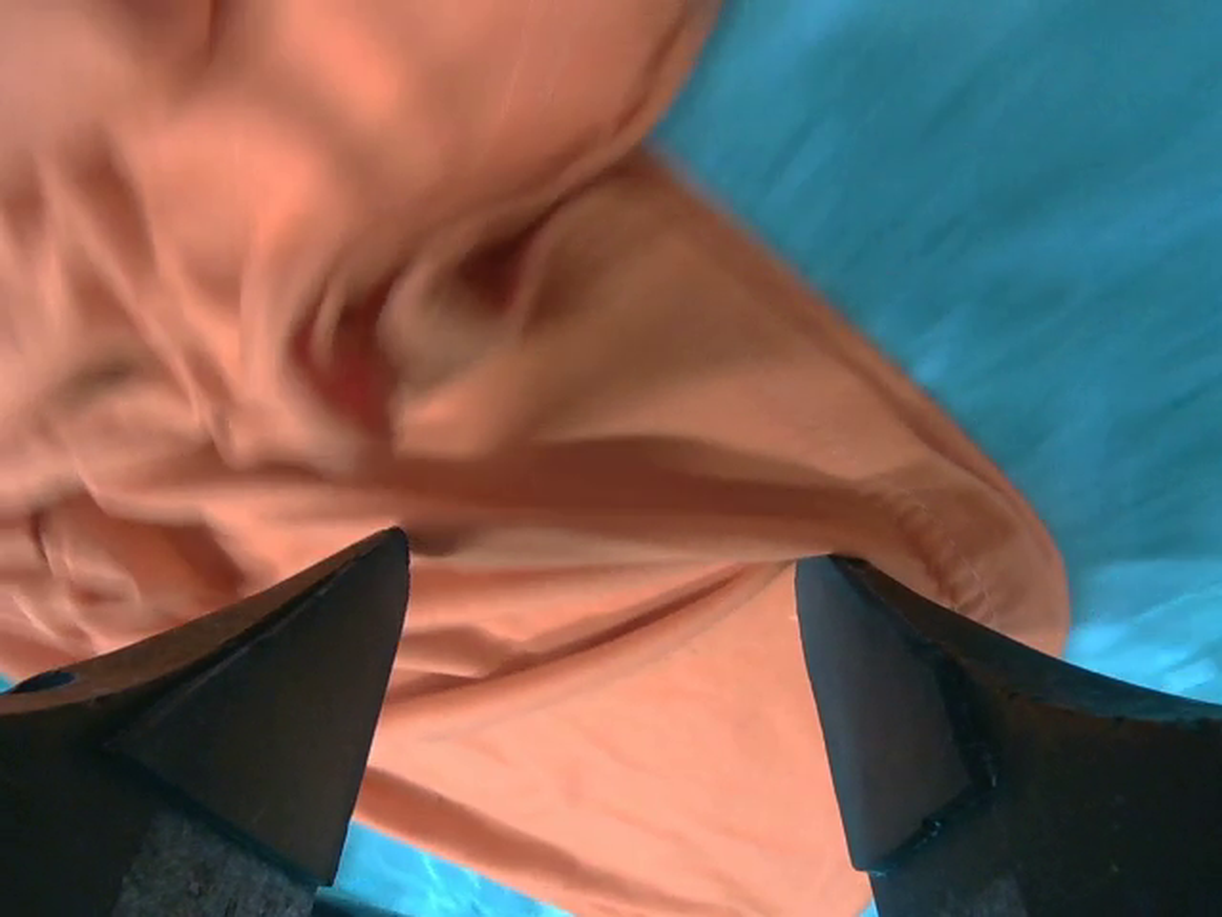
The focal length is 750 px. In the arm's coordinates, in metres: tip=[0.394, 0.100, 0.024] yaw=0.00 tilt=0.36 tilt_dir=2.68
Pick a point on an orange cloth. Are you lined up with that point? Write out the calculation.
Orange cloth: pixel (354, 268)
Spot straight below the gripper: (599, 547)
Error right in the image ≈ -0.042 m
Error up in the image ≈ 0.054 m
Image right, in the arm's axes = (cos(yaw), sin(yaw)) = (cos(0.00), sin(0.00)) = (1.000, 0.000)
Image up, in the arm's axes = (-sin(yaw), cos(yaw)) = (0.000, 1.000)
Move = error right · image right + error up · image up = -0.042 · (1.000, 0.000) + 0.054 · (0.000, 1.000) = (-0.042, 0.054) m
New position = tip + move = (0.394, 0.100) + (-0.042, 0.054) = (0.352, 0.154) m
Distance to move = √((-0.042)² + 0.054²) = 0.068 m
Lined up (within 0.02 m)? 0.068 ≥ 0.02, so no
